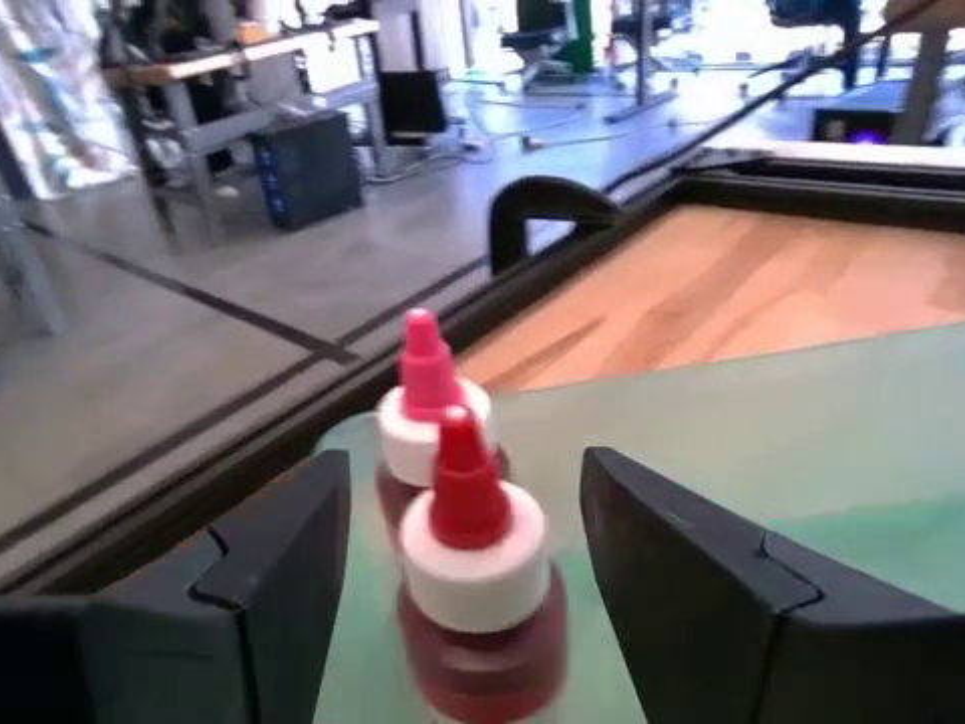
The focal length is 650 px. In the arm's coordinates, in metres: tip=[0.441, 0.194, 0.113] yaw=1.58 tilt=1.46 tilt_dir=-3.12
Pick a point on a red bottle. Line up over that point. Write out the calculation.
Red bottle: at (479, 596)
Going straight down, the gripper lands at: (471, 494)
Offset right in the image ~ -0.001 m
Offset up in the image ~ -0.005 m
Image right, in the arm's axes = (cos(yaw), sin(yaw)) = (cos(1.58), sin(1.58)) = (-0.009, 1.000)
Image up, in the arm's axes = (-sin(yaw), cos(yaw)) = (-1.000, -0.009)
Move = offset right * image right + offset up * image up = -0.001 * (-0.009, 1.000) + (-0.005) * (-1.000, -0.009) = (0.005, -0.001) m
Goal = tip + move = (0.441, 0.194) + (0.005, -0.001) = (0.446, 0.193) m
Distance to move = sqrt(0.005**2 + (-0.001)**2) = 0.005 m
Lined up before moving (within 0.02 m)? 0.005 < 0.02, so yes
